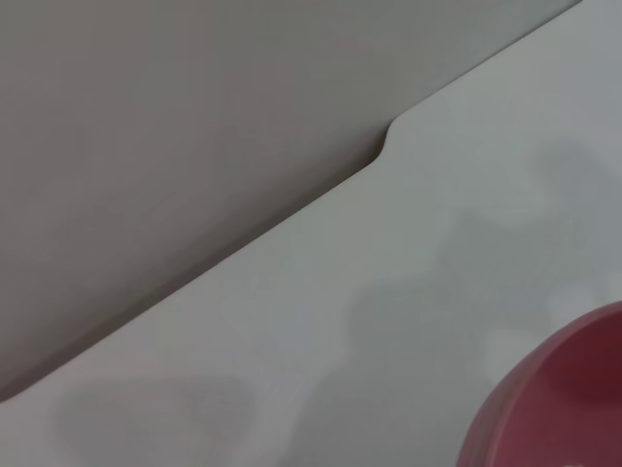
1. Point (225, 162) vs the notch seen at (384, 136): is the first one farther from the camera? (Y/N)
N
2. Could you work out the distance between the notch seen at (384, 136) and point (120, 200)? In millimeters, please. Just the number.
259
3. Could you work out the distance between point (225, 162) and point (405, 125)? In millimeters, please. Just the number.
188
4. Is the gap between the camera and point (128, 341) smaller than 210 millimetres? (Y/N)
N
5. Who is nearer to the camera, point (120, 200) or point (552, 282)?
point (120, 200)
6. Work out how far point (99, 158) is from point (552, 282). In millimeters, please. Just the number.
304
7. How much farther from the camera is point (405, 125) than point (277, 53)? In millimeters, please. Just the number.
156
